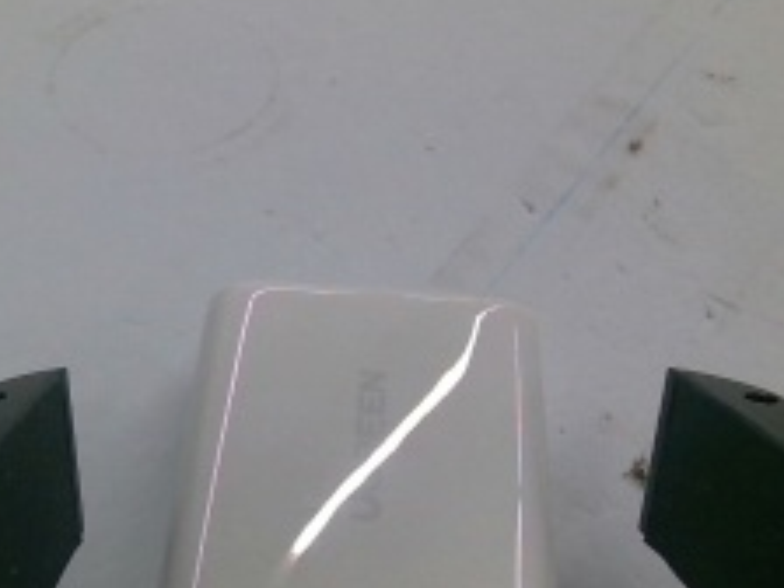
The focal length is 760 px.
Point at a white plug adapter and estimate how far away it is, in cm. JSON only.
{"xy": [358, 565], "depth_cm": 8.7}
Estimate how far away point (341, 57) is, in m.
0.170
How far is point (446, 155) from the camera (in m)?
0.155
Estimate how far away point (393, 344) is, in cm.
10.1
